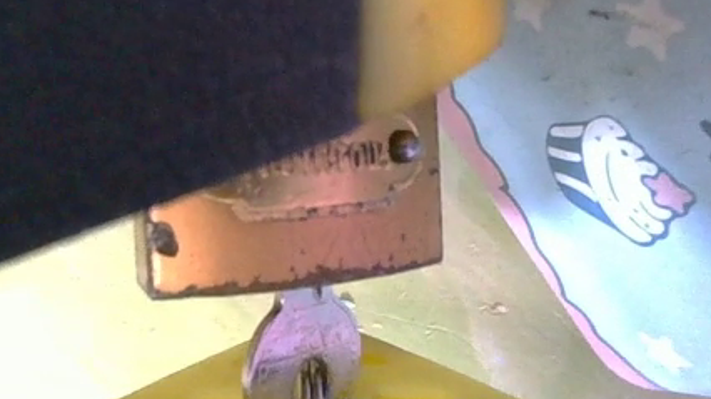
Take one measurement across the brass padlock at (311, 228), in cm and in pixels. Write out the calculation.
True span ≈ 2.9 cm
Endpoints: (147, 293), (439, 178)
Span in pixels = sqrt((439 - 147)^2 + (293 - 178)^2) = 314 px
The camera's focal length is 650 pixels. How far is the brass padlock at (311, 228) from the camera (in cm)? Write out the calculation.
Depth = focal length * true span / span in pixels = 650 * 2.9 / 314 = 6.0 cm
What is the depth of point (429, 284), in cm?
11.2
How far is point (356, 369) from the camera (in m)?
0.069
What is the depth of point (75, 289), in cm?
10.8
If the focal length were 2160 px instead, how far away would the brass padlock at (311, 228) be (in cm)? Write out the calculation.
Depth = focal length * true span / span in pixels = 2160 * 2.9 / 314 = 19.9 cm
